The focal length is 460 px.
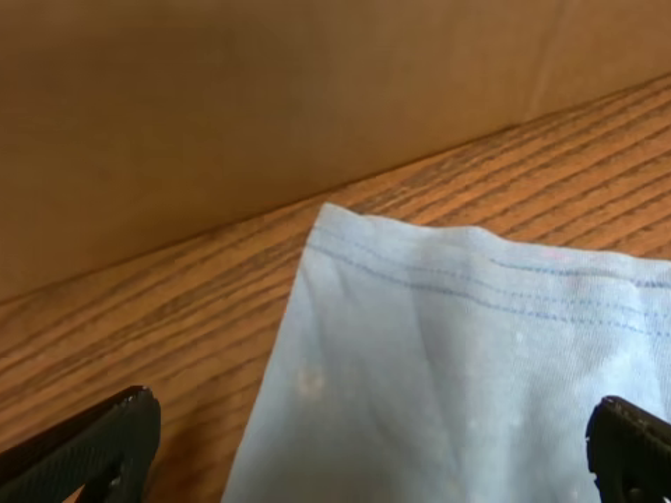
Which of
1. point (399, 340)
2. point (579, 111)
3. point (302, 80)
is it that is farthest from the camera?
point (579, 111)

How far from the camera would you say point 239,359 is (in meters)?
0.15

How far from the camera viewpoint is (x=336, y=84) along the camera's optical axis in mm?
127

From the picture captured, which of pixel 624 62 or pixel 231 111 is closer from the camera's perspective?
pixel 231 111

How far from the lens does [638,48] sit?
0.15 metres

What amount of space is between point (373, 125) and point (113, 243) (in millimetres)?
99

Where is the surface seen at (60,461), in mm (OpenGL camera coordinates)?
(-41, -31, -71)

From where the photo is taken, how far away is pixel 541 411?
132mm

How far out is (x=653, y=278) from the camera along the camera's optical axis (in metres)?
0.14

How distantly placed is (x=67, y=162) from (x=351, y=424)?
0.354ft

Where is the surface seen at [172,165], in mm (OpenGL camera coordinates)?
(-47, 25, -138)

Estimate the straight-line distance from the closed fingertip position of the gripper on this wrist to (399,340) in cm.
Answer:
5.5

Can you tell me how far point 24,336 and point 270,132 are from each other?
0.389 feet

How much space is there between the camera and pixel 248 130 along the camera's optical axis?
0.13 metres

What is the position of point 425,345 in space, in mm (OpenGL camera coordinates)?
(29, -31, -146)

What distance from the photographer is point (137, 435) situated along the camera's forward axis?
9.2 centimetres

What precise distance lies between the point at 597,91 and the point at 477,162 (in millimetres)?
57

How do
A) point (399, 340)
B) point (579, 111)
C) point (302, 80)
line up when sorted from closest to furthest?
1. point (302, 80)
2. point (399, 340)
3. point (579, 111)

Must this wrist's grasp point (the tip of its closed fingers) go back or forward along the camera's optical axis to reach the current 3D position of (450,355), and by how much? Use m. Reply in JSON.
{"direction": "forward", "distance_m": 0.048}

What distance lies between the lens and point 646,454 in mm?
72

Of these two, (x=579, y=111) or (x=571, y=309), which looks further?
(x=579, y=111)

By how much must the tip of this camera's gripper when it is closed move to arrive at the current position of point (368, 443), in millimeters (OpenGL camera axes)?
(2, -24, -42)

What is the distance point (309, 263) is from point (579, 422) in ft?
0.33

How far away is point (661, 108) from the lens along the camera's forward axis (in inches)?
6.60

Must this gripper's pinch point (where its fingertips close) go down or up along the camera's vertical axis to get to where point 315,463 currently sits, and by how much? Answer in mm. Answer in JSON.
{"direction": "down", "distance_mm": 30}

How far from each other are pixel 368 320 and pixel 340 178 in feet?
0.18

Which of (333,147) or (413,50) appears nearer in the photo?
(413,50)
